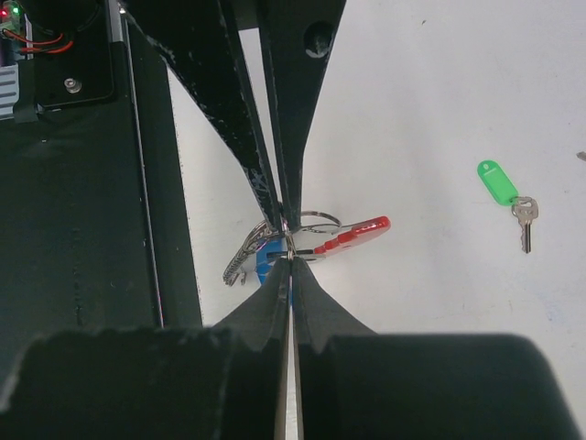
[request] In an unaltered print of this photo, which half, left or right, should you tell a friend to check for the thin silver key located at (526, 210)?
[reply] right
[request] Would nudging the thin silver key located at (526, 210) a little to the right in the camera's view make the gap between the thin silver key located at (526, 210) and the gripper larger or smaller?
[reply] larger
